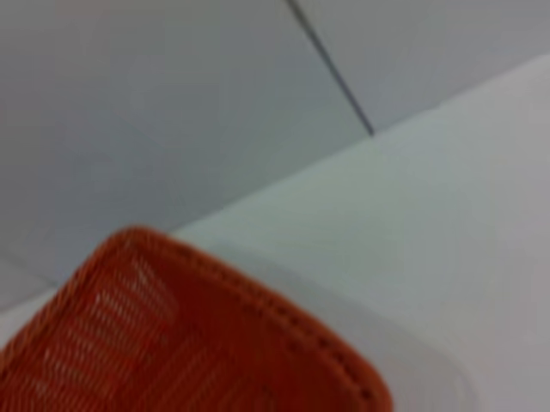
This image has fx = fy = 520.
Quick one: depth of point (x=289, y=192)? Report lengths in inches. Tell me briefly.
It's 20.5 inches away.
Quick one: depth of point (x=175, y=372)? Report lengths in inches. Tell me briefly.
It's 17.8 inches away.
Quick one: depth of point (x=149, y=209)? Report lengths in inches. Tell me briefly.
It's 21.4 inches away.
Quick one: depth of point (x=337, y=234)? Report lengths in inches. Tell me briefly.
It's 17.9 inches away.
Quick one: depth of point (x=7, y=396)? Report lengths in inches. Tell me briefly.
It's 16.4 inches away.
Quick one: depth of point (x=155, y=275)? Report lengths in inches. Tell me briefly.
It's 18.1 inches away.
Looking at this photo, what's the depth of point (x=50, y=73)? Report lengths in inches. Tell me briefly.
16.4 inches.
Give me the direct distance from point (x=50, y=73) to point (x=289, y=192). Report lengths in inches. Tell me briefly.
About 9.3 inches.
